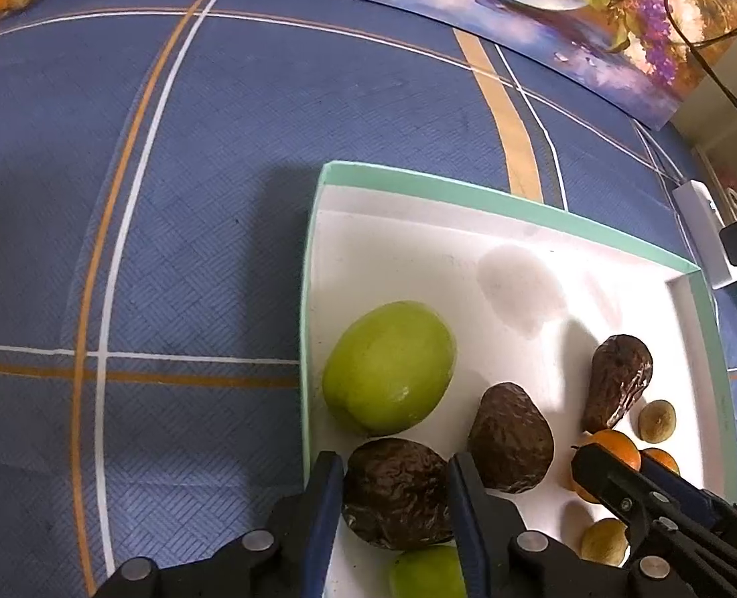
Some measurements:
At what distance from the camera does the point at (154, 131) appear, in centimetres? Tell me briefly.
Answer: The point at (154, 131) sits 16.2 centimetres from the camera.
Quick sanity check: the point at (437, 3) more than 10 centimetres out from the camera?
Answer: yes
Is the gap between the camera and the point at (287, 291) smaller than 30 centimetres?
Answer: yes
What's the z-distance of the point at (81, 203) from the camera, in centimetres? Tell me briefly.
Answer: The camera is separated from the point at (81, 203) by 14.0 centimetres.
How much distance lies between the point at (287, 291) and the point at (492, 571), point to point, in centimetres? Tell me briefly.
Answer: Taking depth into account, the point at (287, 291) and the point at (492, 571) are 12.1 centimetres apart.
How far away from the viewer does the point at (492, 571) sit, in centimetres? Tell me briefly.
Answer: The point at (492, 571) lies at roughly 6.4 centimetres from the camera.
